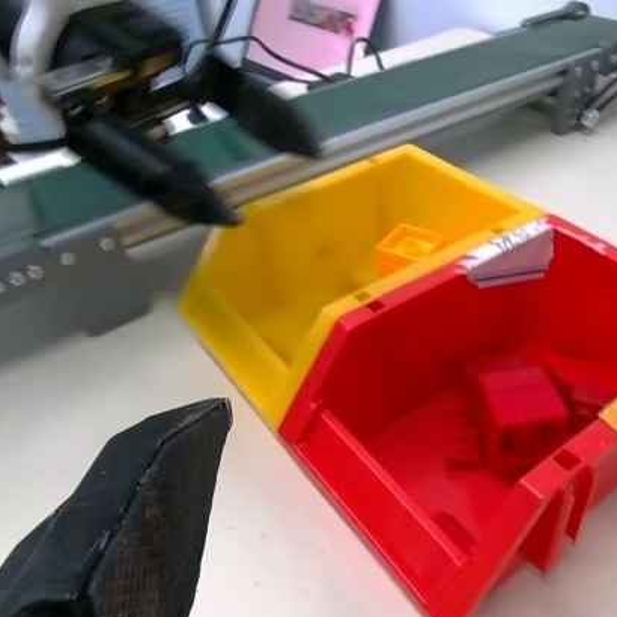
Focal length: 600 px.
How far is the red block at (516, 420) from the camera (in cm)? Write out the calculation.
Real size ~ 4.2 cm
Opposite edges: (480, 426), (568, 412)
Size in the image = sqrt((568 - 480)**2 + (426 - 412)**2) = 89 px
Depth = focal length * real size / size in the image = 600 * 4.2 / 89 = 28.3 cm
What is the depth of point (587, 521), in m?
0.27
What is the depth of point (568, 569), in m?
0.26
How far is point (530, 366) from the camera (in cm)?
28.6
